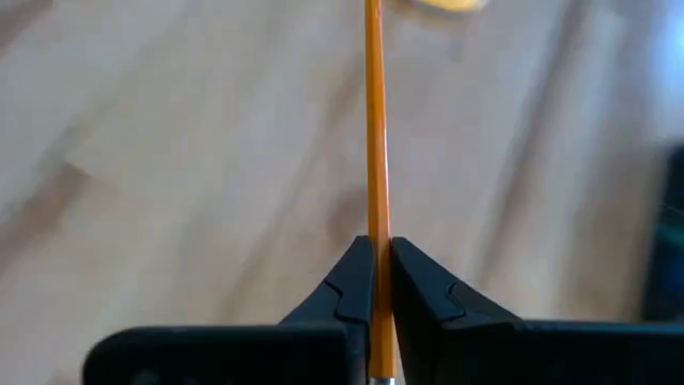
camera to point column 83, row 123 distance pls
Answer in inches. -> 5.3 in
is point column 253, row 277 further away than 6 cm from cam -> yes
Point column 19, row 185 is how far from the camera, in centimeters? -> 12.5 cm
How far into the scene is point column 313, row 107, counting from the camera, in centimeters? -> 16.2 cm
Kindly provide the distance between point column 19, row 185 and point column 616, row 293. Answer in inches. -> 10.6 in
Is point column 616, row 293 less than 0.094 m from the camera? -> no
